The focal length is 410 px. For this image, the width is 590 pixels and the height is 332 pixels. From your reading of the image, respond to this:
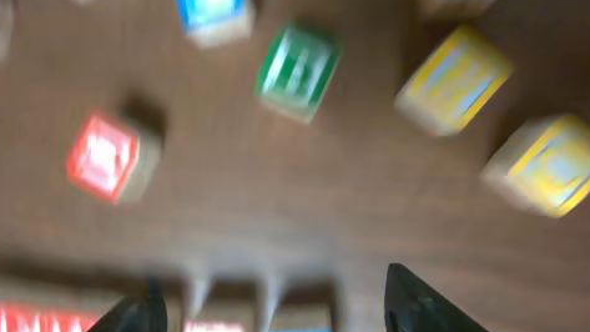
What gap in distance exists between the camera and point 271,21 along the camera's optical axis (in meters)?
0.213

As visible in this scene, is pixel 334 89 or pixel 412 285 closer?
pixel 412 285

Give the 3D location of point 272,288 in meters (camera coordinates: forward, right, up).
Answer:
(0.217, -0.012, -0.066)

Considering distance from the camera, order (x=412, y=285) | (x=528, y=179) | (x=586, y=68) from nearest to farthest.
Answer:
(x=412, y=285), (x=528, y=179), (x=586, y=68)

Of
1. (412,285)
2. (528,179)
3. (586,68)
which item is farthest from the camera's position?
(586,68)

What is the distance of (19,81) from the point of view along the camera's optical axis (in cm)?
22.2

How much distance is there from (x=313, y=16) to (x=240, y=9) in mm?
45

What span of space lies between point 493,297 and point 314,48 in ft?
0.498

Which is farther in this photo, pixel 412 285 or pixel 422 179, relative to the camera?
pixel 422 179

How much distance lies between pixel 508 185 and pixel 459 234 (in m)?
0.034

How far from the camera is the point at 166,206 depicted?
0.720 feet

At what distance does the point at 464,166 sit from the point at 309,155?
0.254 ft

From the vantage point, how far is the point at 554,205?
17.9 centimetres

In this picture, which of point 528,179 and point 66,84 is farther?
point 66,84

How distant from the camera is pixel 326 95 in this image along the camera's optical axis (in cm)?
21.3

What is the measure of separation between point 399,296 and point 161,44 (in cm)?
18.7

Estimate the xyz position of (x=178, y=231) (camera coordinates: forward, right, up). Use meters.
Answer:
(0.219, -0.064, -0.036)

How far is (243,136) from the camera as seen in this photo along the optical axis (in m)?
0.216

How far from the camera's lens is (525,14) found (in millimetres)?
206

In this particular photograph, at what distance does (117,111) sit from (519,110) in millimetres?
210

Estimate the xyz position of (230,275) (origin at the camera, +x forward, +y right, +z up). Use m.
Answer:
(0.218, -0.035, -0.059)

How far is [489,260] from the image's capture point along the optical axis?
210mm

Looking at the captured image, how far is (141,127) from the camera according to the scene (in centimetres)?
21.8
